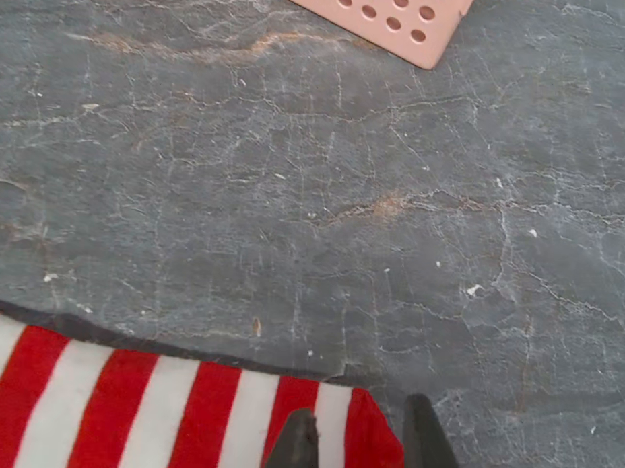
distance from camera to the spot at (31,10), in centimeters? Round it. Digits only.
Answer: 25
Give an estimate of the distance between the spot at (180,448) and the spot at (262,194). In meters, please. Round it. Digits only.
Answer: 0.10
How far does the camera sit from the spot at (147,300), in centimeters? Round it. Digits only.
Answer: 20
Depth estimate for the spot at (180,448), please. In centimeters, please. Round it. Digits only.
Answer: 18
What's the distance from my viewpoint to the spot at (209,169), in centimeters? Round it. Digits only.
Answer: 22
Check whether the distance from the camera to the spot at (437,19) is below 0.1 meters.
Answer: no
